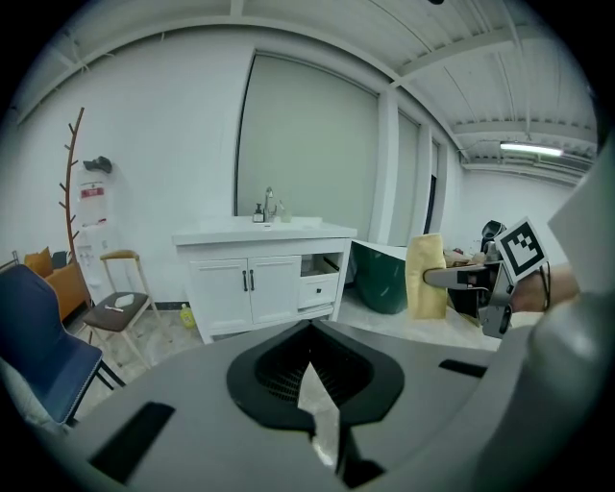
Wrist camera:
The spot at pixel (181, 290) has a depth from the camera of 102.2 cm.
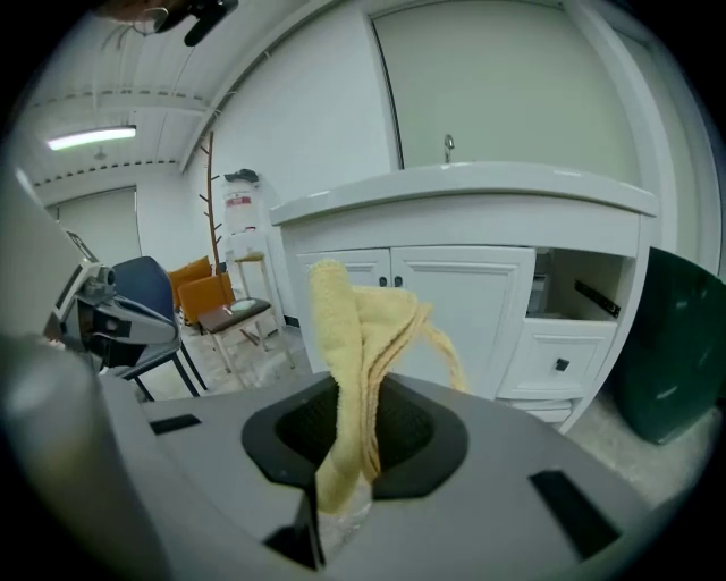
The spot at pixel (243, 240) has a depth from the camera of 111.6 cm.
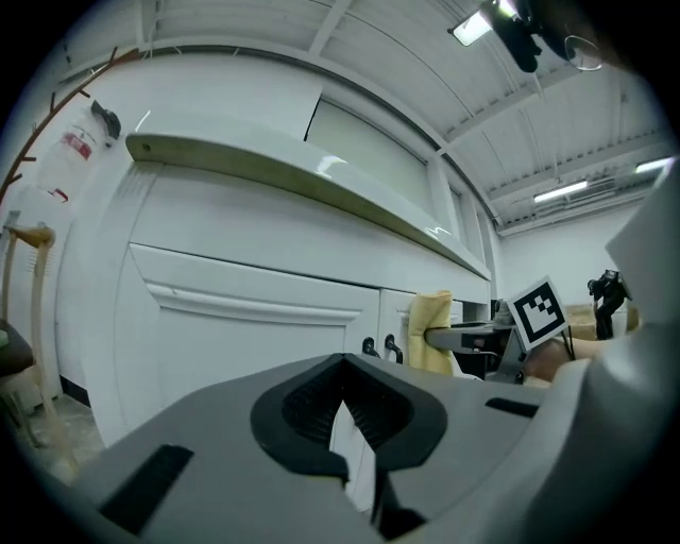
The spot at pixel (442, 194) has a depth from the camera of 163.4 cm.
